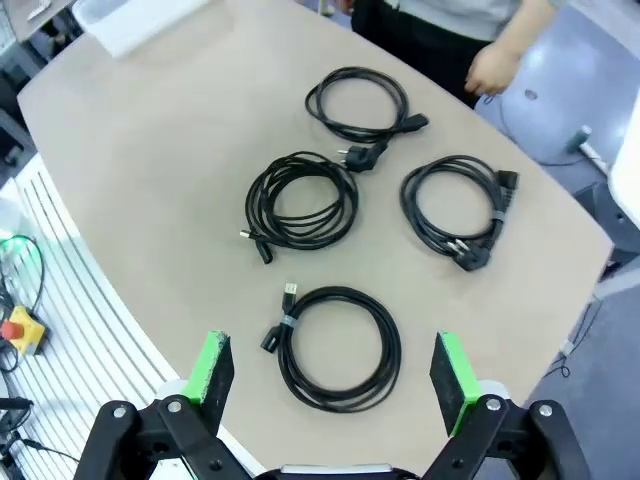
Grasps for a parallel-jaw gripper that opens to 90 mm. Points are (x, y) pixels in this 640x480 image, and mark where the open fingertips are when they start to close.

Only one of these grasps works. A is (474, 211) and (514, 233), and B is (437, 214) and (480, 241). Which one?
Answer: A

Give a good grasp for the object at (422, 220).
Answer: [[477, 223], [501, 243]]

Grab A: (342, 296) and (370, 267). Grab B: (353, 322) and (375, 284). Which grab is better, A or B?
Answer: B

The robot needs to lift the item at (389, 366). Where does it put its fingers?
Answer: [[291, 410], [324, 369]]

